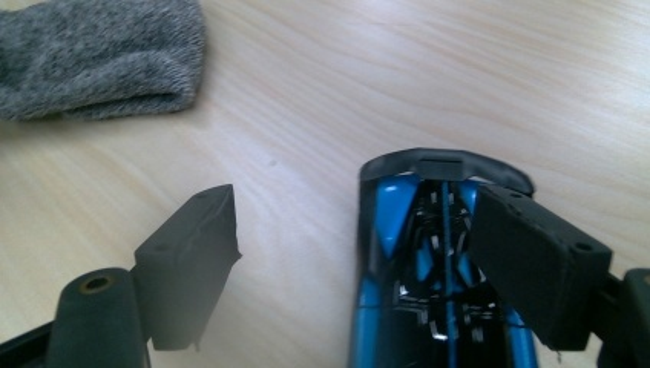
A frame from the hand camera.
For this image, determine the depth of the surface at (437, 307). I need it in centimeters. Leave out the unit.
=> 10.1
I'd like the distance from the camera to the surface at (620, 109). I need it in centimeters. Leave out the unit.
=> 17.8
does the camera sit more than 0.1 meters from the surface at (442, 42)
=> Yes.
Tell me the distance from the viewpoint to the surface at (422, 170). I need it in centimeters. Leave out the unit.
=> 12.3
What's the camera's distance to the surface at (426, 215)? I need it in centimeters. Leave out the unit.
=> 11.5
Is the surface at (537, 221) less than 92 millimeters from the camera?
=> Yes.
